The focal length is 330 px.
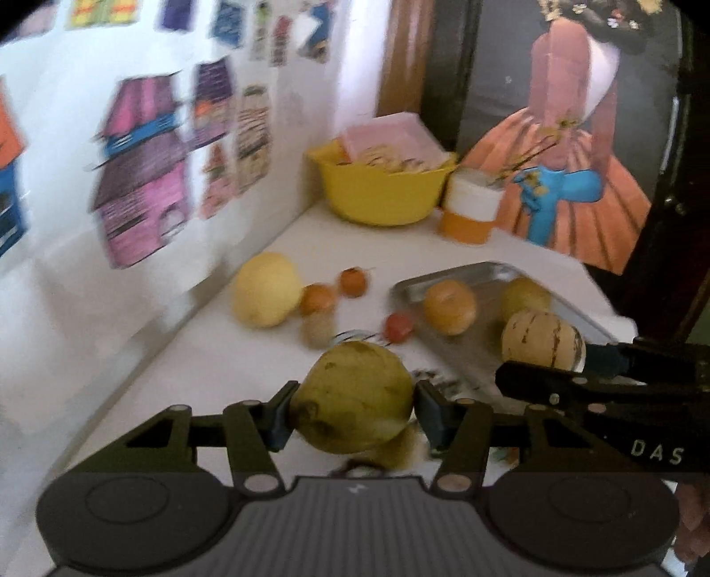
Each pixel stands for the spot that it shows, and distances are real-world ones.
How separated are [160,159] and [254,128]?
132 mm

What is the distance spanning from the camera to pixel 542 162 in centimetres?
65.2

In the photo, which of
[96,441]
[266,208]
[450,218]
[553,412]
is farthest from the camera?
[450,218]

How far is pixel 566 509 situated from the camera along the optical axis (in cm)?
4.4

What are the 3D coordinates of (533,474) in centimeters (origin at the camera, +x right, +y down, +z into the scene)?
(3.7, 3.5, 5.6)

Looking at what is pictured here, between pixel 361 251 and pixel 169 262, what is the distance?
24.1 centimetres

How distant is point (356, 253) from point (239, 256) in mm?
138

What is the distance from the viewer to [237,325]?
9.90 inches

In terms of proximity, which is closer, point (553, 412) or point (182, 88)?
point (553, 412)

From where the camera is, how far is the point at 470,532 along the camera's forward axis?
1.76 inches

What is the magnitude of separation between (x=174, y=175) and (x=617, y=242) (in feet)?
3.281

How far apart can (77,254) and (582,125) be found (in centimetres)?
92.2

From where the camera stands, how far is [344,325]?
273 millimetres

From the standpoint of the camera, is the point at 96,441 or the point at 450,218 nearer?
the point at 96,441

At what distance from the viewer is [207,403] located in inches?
7.33

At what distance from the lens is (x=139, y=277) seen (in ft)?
0.559

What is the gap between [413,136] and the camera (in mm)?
440

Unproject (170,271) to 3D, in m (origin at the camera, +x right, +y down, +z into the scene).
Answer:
(-0.126, -0.024, 0.196)

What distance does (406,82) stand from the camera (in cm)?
45.5

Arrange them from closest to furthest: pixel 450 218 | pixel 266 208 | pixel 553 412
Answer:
pixel 553 412
pixel 266 208
pixel 450 218

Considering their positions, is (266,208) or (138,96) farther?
(266,208)

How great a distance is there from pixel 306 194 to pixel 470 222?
243mm

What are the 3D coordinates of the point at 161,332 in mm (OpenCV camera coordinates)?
(-147, 19, 216)
